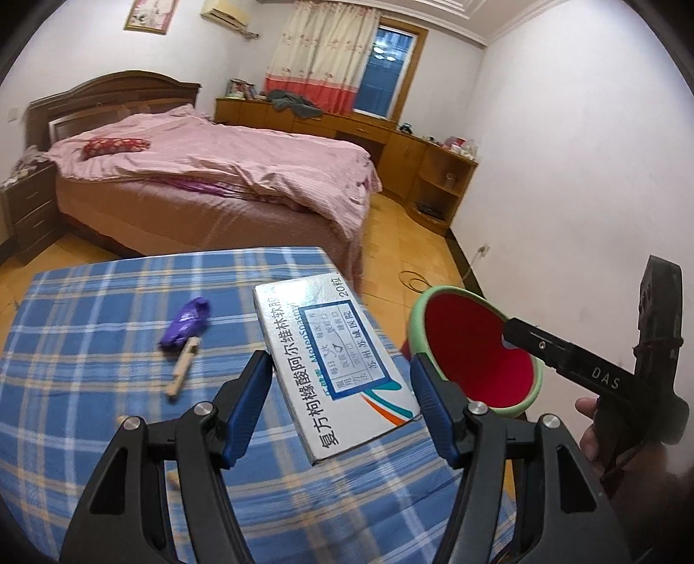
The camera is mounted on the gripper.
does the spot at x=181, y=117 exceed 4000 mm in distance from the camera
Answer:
nope
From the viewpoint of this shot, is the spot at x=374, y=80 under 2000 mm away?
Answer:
nope
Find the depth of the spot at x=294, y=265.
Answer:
approx. 428 mm
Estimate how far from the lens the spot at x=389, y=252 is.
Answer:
approx. 1856 mm
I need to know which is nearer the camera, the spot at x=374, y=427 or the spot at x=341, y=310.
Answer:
the spot at x=374, y=427
